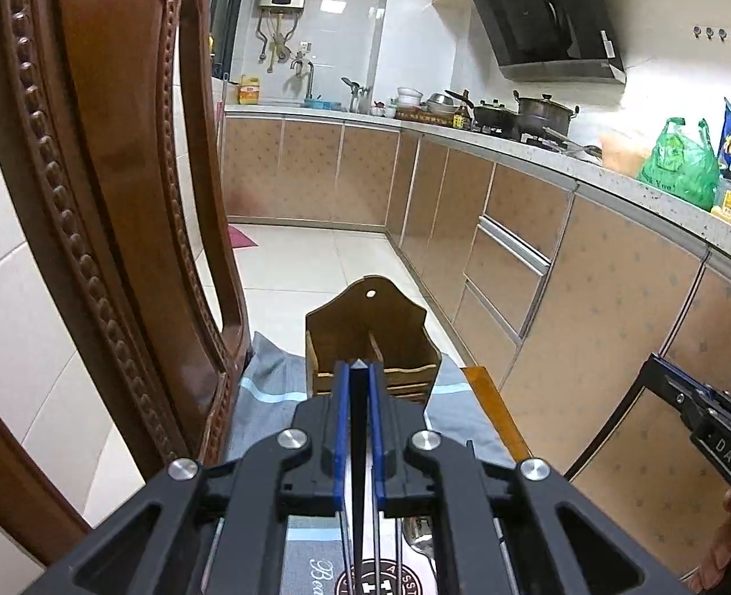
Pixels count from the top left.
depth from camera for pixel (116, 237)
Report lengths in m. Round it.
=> 0.2 m.
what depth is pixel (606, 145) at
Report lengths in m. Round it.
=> 0.8 m.
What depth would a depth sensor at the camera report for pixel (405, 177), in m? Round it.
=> 2.0 m.
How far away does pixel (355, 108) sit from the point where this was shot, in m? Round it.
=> 2.2 m.
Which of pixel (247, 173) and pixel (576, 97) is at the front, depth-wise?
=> Pixel (576, 97).
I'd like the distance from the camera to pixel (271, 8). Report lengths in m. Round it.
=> 1.9 m.
